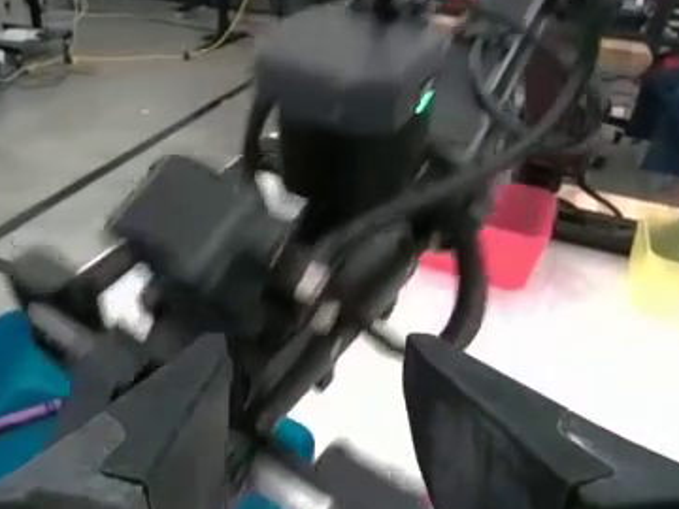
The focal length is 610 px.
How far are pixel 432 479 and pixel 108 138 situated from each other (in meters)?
3.306

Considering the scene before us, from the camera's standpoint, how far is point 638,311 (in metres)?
0.704

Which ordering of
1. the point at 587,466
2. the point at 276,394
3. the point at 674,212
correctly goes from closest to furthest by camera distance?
the point at 587,466, the point at 276,394, the point at 674,212

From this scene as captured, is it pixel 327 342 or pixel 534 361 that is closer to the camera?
pixel 327 342

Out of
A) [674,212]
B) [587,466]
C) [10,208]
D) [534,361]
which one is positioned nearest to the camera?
[587,466]

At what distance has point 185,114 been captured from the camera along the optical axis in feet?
11.644

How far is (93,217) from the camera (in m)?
2.327

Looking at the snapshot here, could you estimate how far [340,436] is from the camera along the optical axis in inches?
18.58

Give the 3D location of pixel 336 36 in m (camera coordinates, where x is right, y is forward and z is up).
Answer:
(-0.002, 0.217, 0.077)

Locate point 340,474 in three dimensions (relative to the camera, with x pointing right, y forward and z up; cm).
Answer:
(0.0, 21.5, -7.7)

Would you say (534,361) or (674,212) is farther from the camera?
(674,212)

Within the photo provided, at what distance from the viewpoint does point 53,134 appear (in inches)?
120.24

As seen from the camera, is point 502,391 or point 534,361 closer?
point 502,391

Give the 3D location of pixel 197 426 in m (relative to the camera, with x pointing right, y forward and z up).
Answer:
(-0.018, 0.076, -0.022)

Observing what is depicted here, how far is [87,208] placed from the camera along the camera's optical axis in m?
2.404

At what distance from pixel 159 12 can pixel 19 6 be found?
1.206 metres

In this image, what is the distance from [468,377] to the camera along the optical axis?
0.088 meters

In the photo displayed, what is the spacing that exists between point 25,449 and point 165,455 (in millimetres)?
410

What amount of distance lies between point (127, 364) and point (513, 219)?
0.634 meters

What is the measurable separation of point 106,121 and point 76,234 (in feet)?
4.274

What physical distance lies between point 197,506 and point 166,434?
0.65 inches

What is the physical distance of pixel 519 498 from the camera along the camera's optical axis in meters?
0.070

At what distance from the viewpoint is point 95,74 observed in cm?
390.0
